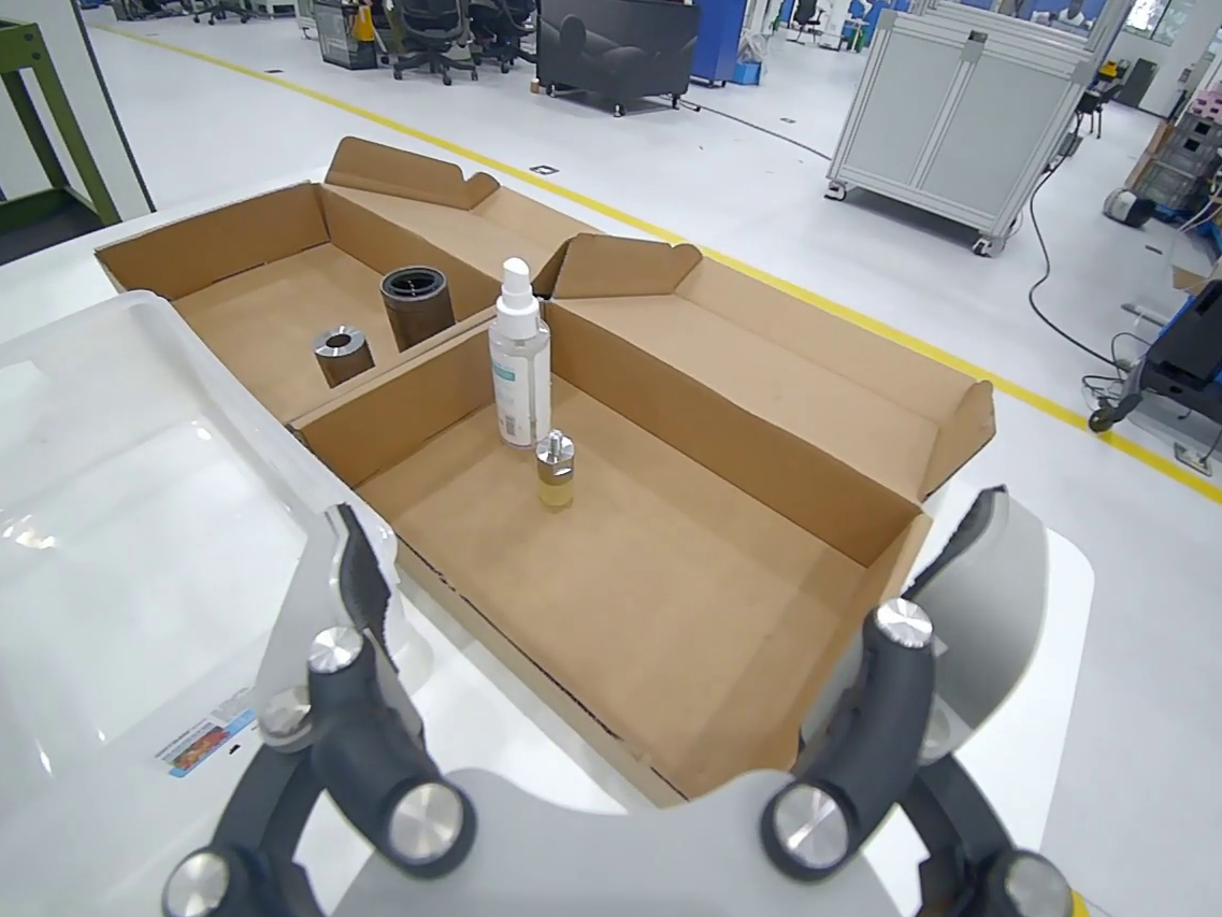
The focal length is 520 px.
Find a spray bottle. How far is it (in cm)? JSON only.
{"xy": [520, 355], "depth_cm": 33.3}
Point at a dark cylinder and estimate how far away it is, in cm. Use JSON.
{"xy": [412, 307], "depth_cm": 39.8}
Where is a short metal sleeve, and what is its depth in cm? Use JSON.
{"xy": [343, 355], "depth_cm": 37.3}
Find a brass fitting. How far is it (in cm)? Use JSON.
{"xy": [556, 472], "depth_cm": 34.1}
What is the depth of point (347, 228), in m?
0.532
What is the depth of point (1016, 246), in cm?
267.1
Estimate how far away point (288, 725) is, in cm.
7.7
